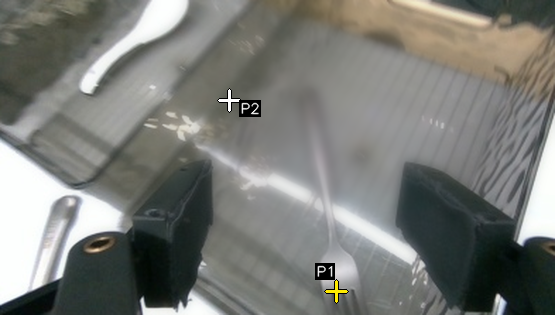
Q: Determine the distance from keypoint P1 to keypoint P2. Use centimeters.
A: 14.9 cm
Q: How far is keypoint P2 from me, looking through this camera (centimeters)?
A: 22.7 cm
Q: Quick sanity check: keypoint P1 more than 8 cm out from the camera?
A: yes
